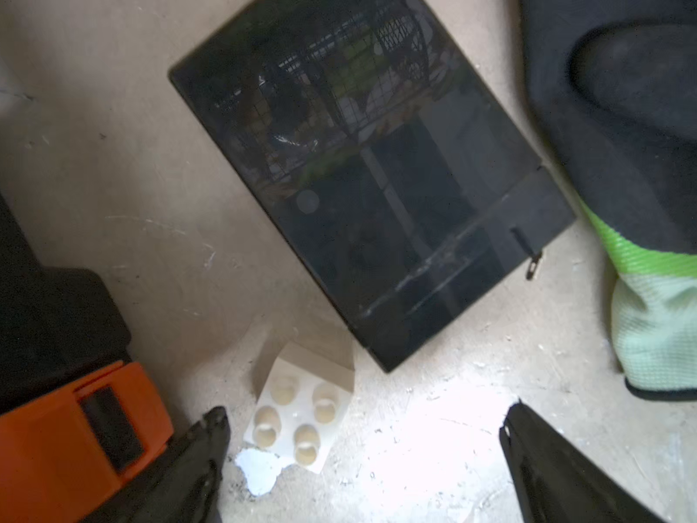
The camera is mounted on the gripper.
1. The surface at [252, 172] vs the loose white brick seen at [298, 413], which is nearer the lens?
surface at [252, 172]
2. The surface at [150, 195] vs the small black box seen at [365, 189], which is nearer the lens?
small black box seen at [365, 189]
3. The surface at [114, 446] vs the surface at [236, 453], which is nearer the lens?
surface at [114, 446]
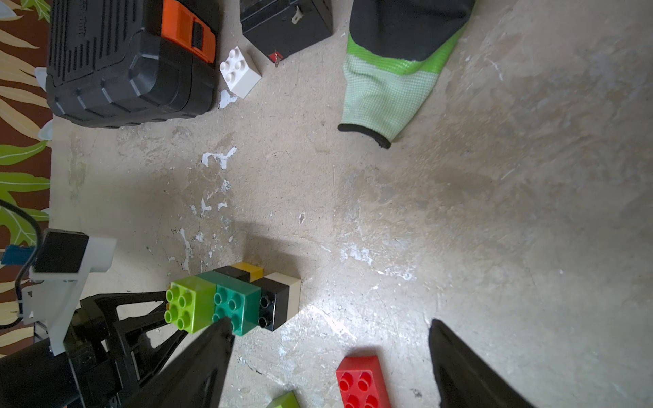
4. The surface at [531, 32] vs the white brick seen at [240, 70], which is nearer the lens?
surface at [531, 32]
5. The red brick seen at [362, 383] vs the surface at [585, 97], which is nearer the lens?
surface at [585, 97]
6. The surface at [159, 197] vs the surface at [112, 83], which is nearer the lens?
surface at [112, 83]
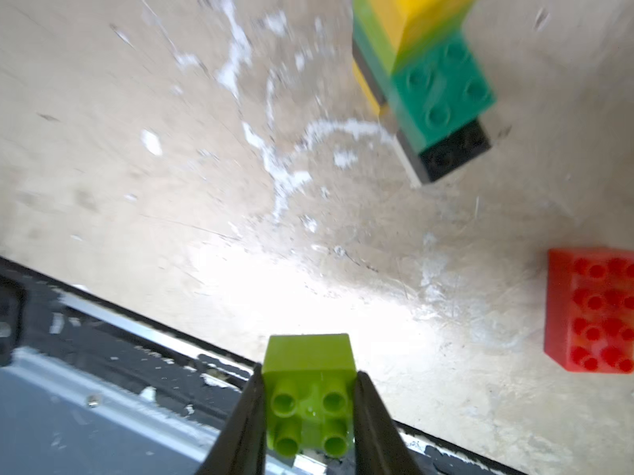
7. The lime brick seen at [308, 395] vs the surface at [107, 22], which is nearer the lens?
lime brick seen at [308, 395]
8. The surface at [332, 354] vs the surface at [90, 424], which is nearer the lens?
surface at [332, 354]
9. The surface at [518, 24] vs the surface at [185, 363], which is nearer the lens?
surface at [518, 24]
